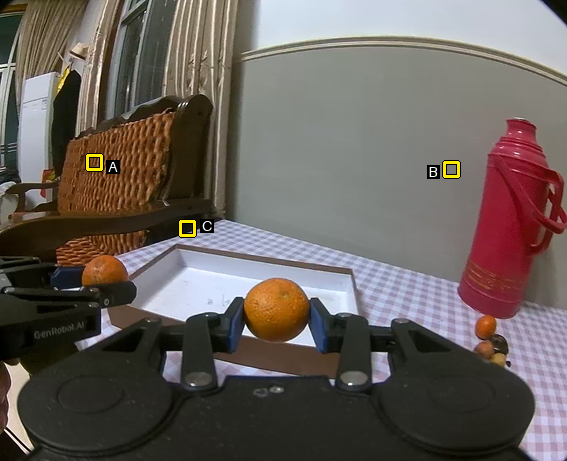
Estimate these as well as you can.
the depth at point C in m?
0.758
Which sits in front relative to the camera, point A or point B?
point B
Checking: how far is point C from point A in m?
0.794
